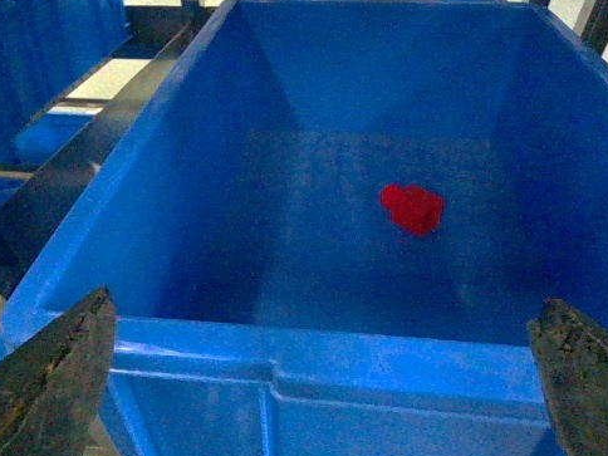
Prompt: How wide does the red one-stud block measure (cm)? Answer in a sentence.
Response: I'd put it at 4.4 cm.

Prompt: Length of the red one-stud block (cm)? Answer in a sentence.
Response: I make the red one-stud block about 6.3 cm.

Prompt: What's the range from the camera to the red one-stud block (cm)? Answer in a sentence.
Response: It's 48.1 cm away.

